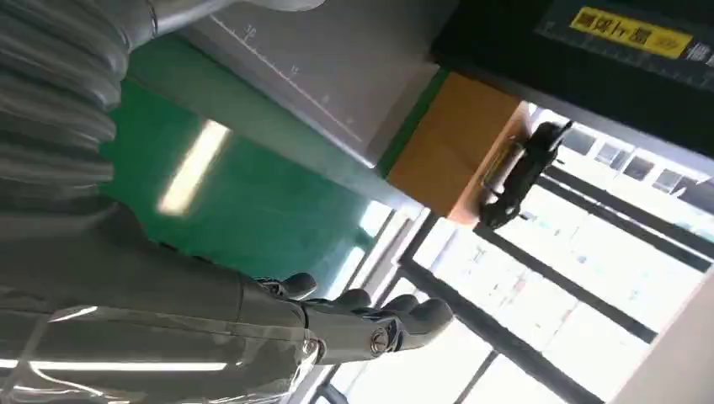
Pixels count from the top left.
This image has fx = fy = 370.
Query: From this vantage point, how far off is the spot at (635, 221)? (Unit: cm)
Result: Close to 257.8 cm.
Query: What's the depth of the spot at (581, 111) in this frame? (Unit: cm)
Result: 34.4 cm.
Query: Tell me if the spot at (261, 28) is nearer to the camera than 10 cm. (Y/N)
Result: N
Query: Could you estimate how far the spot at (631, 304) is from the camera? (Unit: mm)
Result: Approximately 2507 mm.
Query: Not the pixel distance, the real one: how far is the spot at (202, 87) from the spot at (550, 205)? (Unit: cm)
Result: roughly 312.1 cm
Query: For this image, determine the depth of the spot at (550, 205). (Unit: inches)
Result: Roughly 114.1 in from the viewpoint.
